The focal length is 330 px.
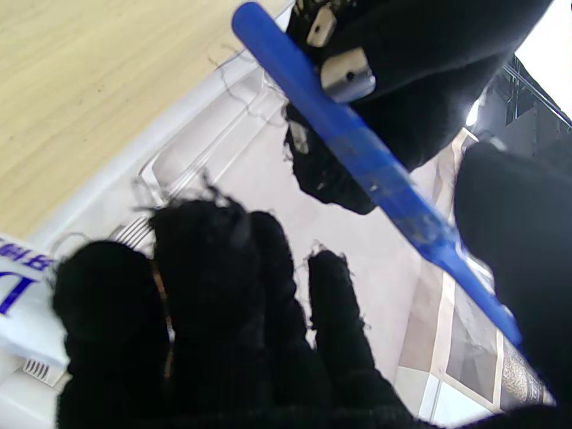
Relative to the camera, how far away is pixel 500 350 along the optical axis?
2.248 ft

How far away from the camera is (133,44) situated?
36.4cm

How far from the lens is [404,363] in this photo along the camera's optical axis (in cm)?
59.7

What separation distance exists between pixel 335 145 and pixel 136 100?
0.420 metres

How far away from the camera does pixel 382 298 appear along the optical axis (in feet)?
2.102

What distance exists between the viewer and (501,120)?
3.131 meters

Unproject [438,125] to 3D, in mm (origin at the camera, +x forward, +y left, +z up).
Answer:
(139, -67, 39)

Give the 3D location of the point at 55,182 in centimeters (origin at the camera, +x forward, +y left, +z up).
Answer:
(39.5, 27.1, 3.7)

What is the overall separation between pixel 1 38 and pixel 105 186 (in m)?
0.299

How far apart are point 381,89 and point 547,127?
398.3 cm

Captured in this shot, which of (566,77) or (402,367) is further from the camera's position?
(566,77)

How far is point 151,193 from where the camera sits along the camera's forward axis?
54.6cm

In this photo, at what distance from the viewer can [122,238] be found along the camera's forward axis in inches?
19.69

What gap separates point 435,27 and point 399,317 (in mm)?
629

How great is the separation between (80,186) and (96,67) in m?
0.189

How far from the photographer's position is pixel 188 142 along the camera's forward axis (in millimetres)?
632

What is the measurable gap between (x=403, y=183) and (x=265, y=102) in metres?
0.701

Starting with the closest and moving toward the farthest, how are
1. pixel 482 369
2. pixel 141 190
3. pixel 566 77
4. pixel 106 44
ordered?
pixel 106 44, pixel 141 190, pixel 482 369, pixel 566 77

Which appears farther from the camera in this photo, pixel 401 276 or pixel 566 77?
pixel 566 77

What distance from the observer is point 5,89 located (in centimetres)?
25.6

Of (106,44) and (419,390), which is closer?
(106,44)

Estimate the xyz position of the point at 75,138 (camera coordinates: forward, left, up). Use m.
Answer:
(0.377, 0.235, 0.085)

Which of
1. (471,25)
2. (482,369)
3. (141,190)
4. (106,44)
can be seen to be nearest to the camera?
(471,25)
